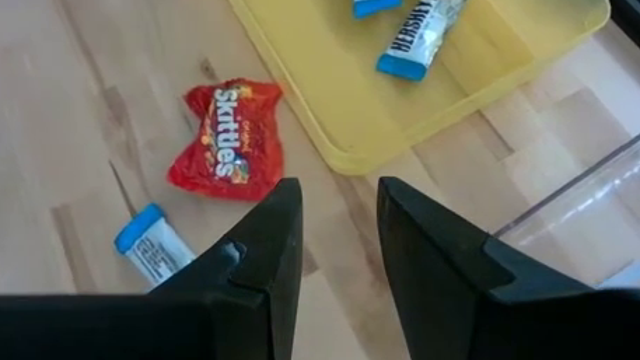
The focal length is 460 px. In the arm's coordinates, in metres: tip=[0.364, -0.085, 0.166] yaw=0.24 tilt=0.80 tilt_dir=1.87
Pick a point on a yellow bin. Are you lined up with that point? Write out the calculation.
Yellow bin: pixel (370, 112)
Spot straight below the gripper: (343, 282)
Gap right in the image ~ 0.021 m
Gap up in the image ~ 0.107 m
Image right, in the arm's axes = (cos(yaw), sin(yaw)) = (cos(0.24), sin(0.24)) = (0.971, 0.238)
Image up, in the arm's axes = (-sin(yaw), cos(yaw)) = (-0.238, 0.971)
Move = gap right * image right + gap up * image up = 0.021 * (0.971, 0.238) + 0.107 * (-0.238, 0.971) = (-0.005, 0.109) m
Target = tip + move = (0.364, -0.085) + (-0.005, 0.109) = (0.359, 0.024) m
Distance to move = sqrt((-0.005)**2 + 0.109**2) = 0.109 m
Lined up (within 0.02 m)? 0.109 >= 0.02, so no
